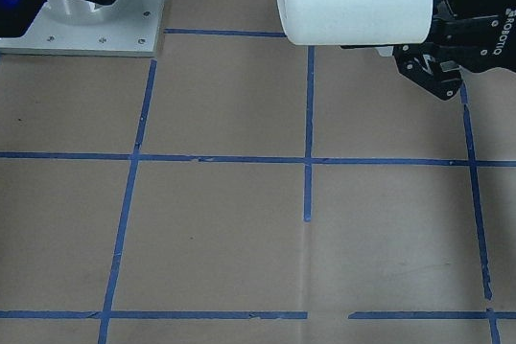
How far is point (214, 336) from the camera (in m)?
0.833
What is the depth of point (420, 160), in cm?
98.4
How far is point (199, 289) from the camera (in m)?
0.865
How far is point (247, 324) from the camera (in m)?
0.842
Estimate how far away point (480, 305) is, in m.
0.871
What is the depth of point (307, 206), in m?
0.936
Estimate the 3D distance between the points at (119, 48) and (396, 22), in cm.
77.4
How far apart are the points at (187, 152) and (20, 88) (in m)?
0.287
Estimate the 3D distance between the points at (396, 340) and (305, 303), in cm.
12.6
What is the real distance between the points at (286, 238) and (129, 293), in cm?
21.3
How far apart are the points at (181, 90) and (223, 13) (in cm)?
17.1
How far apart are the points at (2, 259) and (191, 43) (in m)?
0.436
